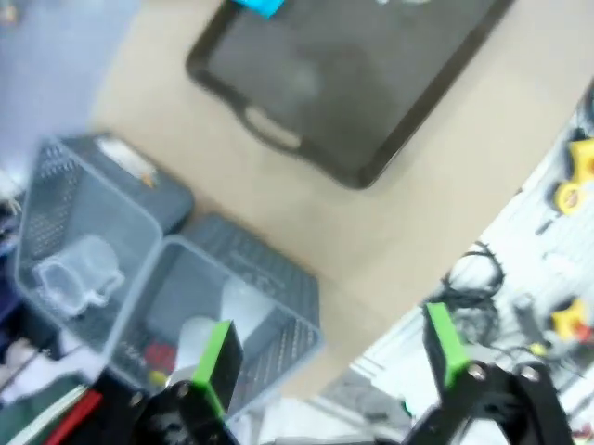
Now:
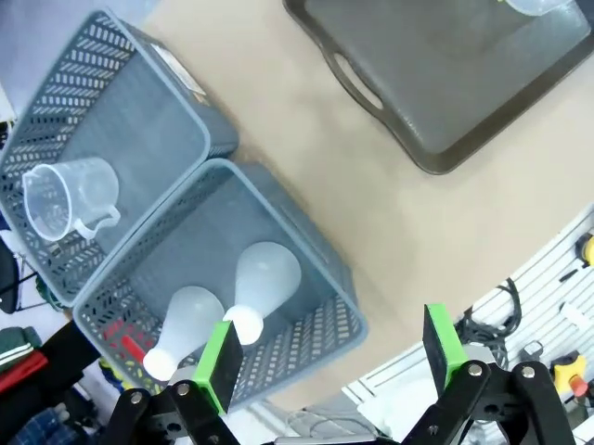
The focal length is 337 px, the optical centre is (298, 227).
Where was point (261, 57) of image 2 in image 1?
[190, 124]
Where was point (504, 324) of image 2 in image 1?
[488, 284]
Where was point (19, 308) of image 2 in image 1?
[63, 354]
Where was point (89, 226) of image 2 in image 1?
[100, 292]
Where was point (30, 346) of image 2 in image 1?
[82, 386]
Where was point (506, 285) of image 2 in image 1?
[479, 249]
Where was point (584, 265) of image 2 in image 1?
[557, 215]
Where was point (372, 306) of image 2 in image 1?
[343, 303]
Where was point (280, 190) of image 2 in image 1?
[236, 232]
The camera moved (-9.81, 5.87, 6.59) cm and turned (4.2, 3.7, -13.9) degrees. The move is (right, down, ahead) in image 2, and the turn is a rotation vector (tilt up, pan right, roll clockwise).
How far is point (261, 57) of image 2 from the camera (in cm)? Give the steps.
In image 1: (190, 124)
Lens distortion: too large to triangulate
Depth by eye: about 37.0 cm
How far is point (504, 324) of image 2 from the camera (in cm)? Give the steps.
In image 1: (488, 284)
Lens distortion: too large to triangulate
Depth by eye: about 56.5 cm
